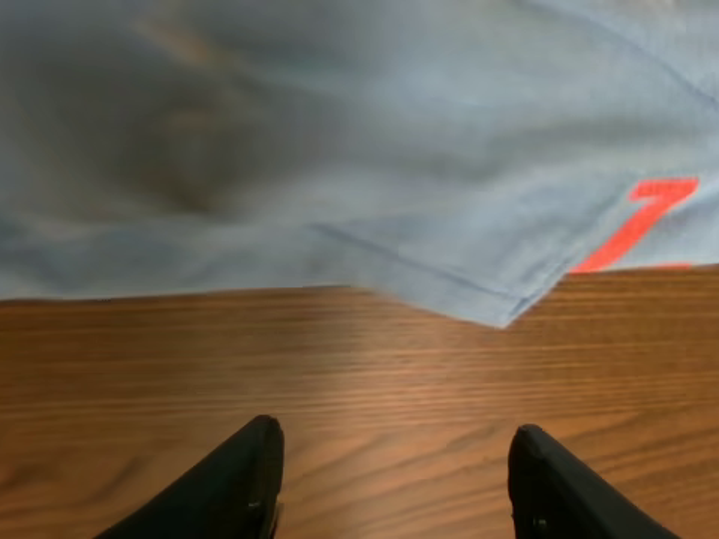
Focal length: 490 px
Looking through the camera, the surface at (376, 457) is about 0.20 metres away.
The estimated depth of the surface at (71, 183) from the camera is 0.15 metres.
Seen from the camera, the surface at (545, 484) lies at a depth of 0.07 metres.
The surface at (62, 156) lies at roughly 0.14 metres from the camera.
